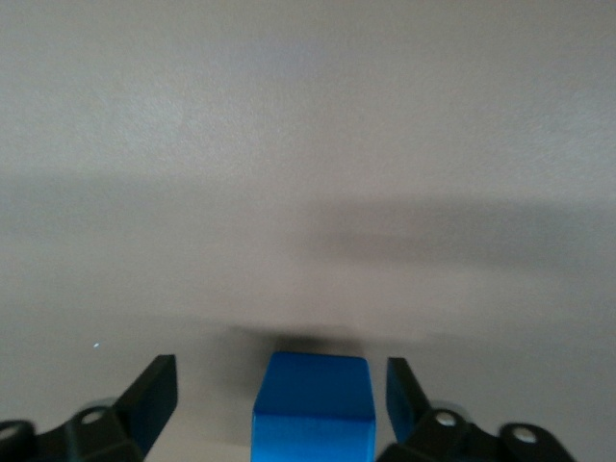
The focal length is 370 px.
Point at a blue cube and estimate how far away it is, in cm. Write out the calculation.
Location: (313, 404)
Endpoints: (254, 407), (373, 407)
Size in pixels = 373 - 254 = 119 px
True size: about 4.7 cm
Depth = focal length * true size / size in pixels = 370 * 4.7 / 119 = 14.6 cm
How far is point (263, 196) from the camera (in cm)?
17.7
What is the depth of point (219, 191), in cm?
17.8
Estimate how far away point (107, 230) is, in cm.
18.6
